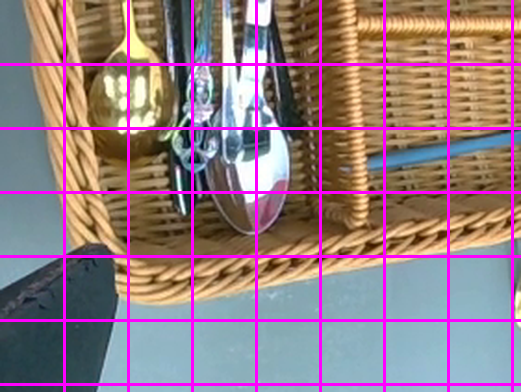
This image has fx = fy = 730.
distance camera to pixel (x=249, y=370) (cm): 37.2
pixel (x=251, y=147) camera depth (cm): 32.8
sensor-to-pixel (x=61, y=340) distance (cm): 12.4
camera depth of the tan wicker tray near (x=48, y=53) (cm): 26.2
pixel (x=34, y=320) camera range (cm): 11.3
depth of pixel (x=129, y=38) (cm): 31.0
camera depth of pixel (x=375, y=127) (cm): 37.9
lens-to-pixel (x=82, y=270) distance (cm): 13.3
